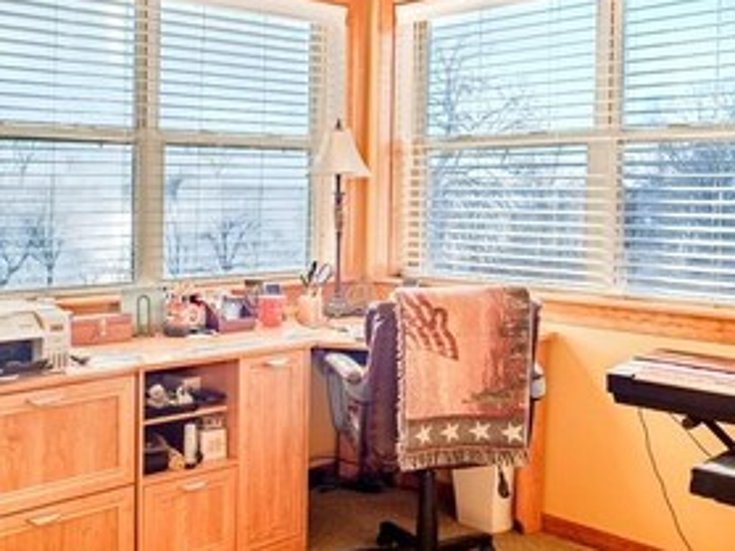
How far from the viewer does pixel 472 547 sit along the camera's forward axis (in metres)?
3.43

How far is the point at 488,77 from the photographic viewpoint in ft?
13.2

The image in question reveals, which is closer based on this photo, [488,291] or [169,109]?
[488,291]

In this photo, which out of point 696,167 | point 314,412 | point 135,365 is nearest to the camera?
point 135,365

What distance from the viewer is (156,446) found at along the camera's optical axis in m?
3.06

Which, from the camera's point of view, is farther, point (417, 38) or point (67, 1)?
point (417, 38)

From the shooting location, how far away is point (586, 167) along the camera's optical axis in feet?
12.3

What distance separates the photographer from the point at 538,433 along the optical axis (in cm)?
376

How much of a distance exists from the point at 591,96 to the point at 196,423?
75.7 inches

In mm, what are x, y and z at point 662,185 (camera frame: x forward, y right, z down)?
(3553, 1043, -327)

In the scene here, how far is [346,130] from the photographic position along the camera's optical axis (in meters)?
4.06

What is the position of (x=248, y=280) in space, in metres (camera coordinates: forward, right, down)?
(3.96, -0.51, 0.02)

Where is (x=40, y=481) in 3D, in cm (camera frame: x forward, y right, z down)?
(265, -94, 59)

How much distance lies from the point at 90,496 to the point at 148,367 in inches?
16.5

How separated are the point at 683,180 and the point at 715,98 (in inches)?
11.8

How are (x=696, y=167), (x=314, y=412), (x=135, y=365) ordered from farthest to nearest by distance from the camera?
(x=314, y=412)
(x=696, y=167)
(x=135, y=365)

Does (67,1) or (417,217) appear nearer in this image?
(67,1)

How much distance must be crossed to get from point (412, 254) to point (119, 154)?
1.45m

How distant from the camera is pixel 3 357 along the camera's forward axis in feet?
8.56

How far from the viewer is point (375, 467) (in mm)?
4273

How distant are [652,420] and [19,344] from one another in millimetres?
2158

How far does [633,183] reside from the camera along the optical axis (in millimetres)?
3625

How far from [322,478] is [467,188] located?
4.67ft
